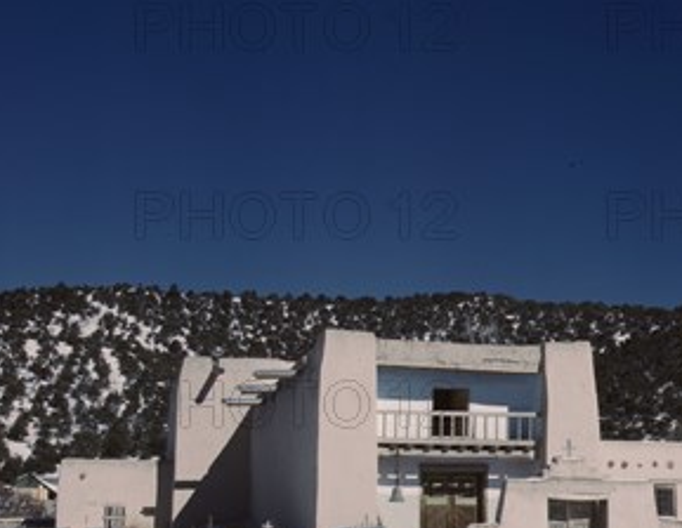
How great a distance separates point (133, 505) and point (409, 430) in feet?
42.5

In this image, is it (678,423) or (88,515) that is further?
(678,423)

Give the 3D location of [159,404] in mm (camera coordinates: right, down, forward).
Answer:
(-11193, 8684, 72356)

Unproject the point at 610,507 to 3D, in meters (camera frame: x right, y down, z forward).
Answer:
(6.44, 5.84, 27.68)

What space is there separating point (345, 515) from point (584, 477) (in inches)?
249

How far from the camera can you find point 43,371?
77.6 m

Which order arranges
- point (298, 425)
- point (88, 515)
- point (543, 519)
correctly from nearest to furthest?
point (543, 519), point (298, 425), point (88, 515)

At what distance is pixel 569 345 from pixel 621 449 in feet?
11.8

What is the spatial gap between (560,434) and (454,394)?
348 centimetres

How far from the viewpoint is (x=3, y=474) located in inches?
2564

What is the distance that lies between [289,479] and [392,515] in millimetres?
3643

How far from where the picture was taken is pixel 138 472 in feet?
137

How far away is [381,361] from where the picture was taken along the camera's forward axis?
3374cm

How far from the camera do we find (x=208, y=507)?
136ft

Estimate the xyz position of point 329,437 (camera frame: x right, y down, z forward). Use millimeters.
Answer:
(-310, 4576, 30765)

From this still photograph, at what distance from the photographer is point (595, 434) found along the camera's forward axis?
3378 centimetres

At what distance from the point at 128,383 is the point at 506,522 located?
5264cm

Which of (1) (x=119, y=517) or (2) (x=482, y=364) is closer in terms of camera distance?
(2) (x=482, y=364)

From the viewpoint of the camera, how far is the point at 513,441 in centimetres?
3379

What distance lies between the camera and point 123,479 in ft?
136

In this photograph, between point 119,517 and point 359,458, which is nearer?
point 359,458

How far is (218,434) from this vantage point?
4222 centimetres

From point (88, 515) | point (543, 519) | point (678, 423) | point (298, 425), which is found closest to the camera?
point (543, 519)
